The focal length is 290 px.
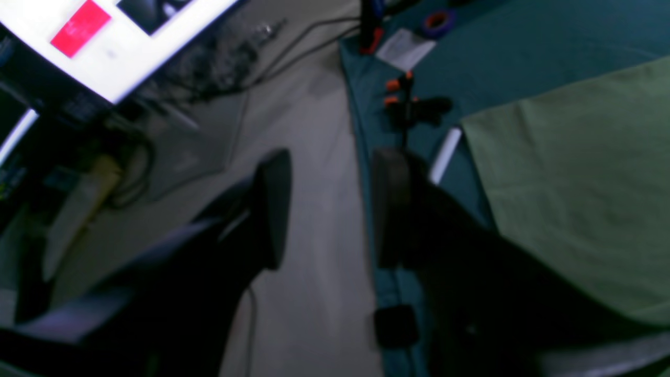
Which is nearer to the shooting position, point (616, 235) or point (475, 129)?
point (616, 235)

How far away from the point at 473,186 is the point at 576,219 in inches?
4.23

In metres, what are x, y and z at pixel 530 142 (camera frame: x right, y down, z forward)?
(0.232, -0.060, 0.345)

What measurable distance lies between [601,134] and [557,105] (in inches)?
2.32

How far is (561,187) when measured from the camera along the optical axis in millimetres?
314

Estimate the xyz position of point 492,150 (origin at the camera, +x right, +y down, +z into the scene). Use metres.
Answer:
(0.193, -0.052, 0.360)

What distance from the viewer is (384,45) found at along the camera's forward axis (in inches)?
20.73

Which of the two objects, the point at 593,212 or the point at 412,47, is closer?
the point at 593,212

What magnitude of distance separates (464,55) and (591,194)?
0.878 feet

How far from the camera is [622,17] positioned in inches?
13.83

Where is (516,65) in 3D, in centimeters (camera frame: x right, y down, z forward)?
(24.4, -17.5, 39.2)

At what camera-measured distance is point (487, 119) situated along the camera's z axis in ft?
1.24

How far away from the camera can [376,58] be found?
52.3 cm

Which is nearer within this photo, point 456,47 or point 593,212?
point 593,212

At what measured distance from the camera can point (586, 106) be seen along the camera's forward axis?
33.2cm

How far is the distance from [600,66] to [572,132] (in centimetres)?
9.8

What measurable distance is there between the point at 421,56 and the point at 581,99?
9.33 inches

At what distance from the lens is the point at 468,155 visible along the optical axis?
37.6 cm

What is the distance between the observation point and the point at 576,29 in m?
0.37

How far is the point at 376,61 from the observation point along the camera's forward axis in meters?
0.52

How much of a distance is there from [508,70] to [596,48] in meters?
0.10
